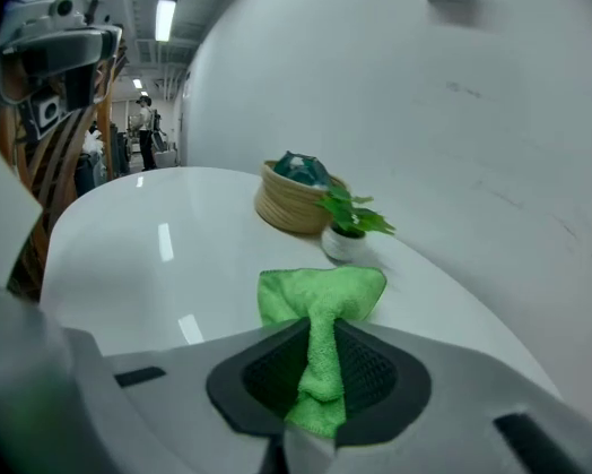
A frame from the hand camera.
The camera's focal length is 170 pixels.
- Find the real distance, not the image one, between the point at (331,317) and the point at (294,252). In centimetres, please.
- around 14.4 centimetres
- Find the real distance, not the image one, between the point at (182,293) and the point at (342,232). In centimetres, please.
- around 19.9 centimetres
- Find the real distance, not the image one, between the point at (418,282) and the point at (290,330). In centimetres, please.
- around 22.4 centimetres
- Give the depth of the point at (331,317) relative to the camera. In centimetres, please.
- around 10.1 centimetres
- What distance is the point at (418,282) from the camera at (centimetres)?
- around 21.3 centimetres
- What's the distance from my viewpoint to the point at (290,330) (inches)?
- around 3.6 inches
